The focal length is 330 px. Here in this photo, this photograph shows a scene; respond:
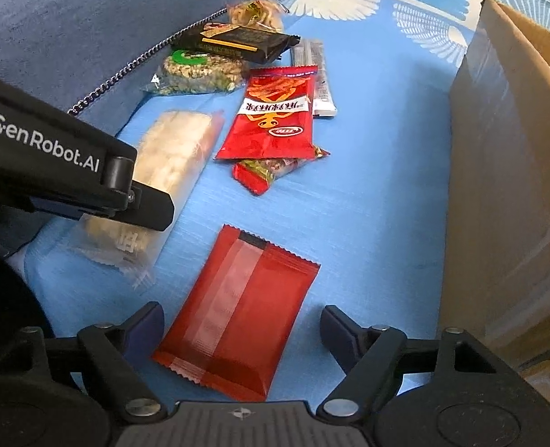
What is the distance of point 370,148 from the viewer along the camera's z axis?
24.6 cm

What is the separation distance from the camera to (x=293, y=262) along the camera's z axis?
17.1 cm

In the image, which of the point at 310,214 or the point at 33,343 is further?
the point at 310,214

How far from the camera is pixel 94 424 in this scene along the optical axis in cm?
4.6

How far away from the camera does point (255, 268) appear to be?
165 millimetres

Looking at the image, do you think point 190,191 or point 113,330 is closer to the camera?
point 113,330

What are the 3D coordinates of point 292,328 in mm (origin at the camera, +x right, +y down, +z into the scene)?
(9, 50, 156)

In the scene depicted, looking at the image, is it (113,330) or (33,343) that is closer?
(33,343)

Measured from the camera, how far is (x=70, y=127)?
7.1 centimetres

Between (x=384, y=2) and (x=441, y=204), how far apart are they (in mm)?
442

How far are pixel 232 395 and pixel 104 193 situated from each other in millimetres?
100

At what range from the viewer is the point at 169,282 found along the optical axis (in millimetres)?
164

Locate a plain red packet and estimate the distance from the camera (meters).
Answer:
(241, 312), 0.152 meters

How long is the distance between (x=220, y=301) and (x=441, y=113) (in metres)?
0.278

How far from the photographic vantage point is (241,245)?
0.171m

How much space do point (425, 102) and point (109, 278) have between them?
31.8 cm

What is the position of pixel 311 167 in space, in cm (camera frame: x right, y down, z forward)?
(2.5, -3.8, 22.6)

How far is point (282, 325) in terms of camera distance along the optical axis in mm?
152
